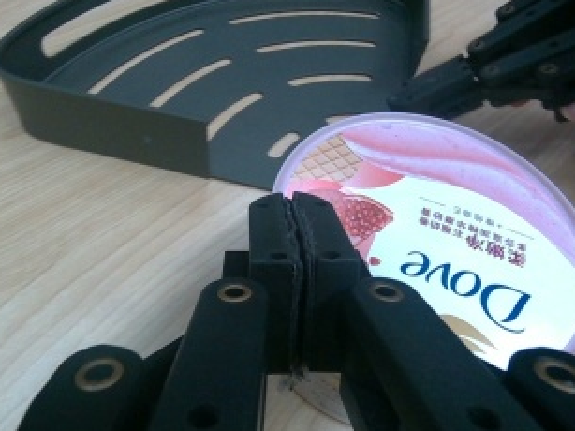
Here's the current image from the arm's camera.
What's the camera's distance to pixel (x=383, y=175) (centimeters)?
14.4
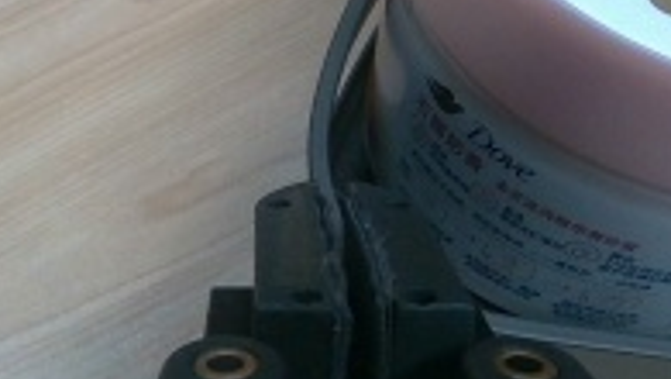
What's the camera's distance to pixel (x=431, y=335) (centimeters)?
7.7
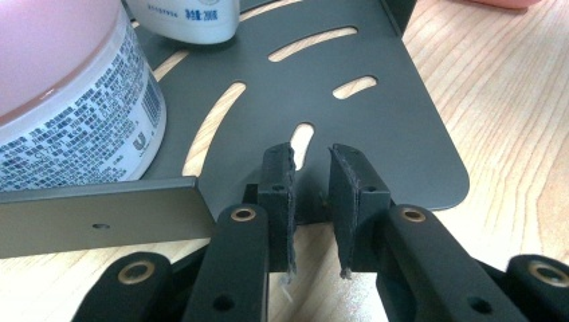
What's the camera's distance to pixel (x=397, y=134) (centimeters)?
12.9
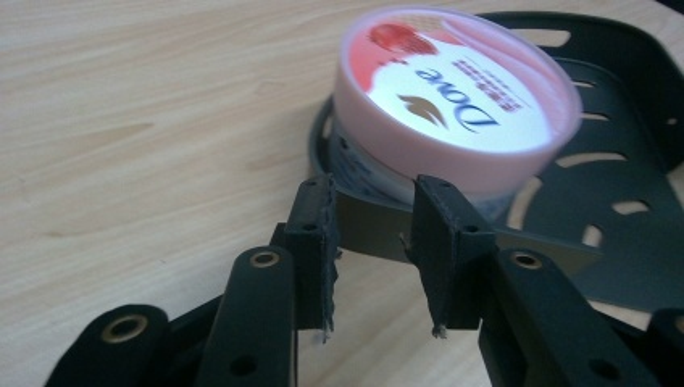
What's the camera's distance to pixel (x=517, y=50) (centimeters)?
15.5
